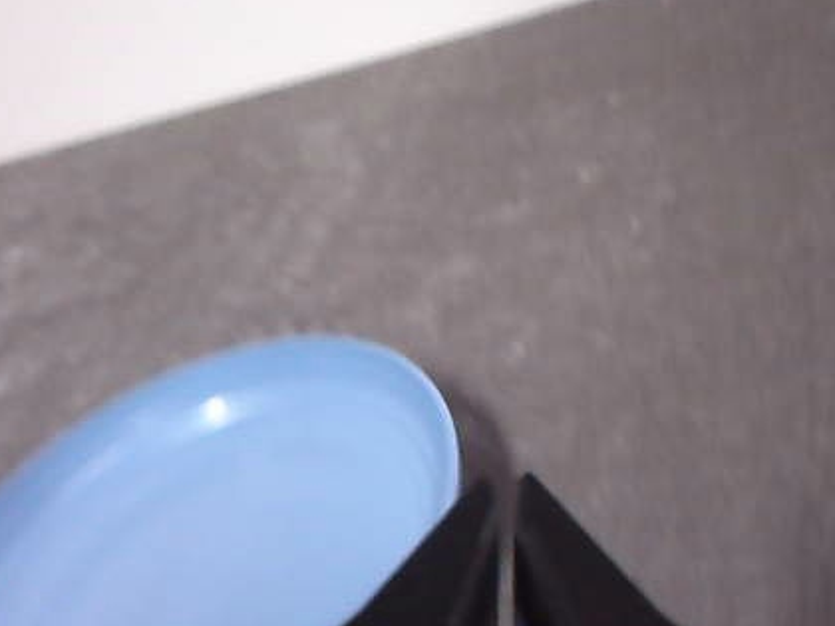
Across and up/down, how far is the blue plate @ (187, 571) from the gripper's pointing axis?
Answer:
4.4 in to the left, then 5.3 in down
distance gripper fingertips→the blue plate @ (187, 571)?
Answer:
9.2 in
